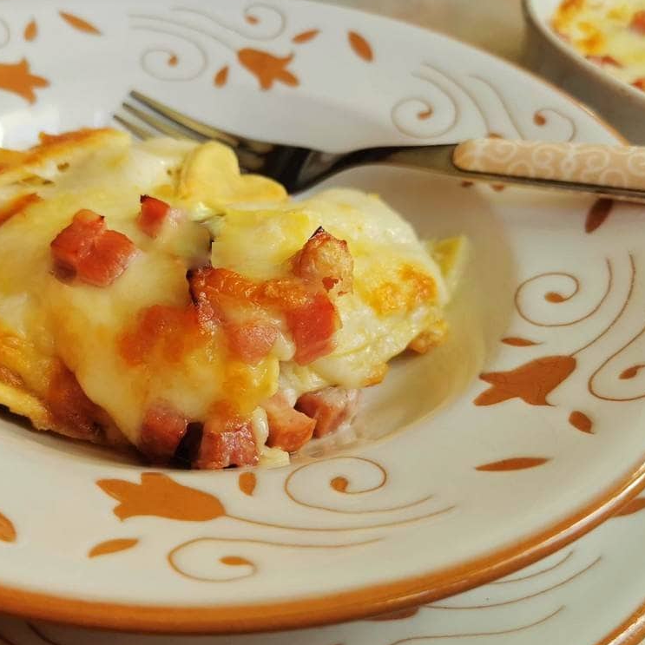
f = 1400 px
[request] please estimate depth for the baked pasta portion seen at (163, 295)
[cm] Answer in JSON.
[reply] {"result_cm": 31.1}
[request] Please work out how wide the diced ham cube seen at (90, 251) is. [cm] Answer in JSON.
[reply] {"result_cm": 1.5}
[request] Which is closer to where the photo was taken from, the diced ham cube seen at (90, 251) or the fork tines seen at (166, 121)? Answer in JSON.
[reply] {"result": "diced ham cube"}
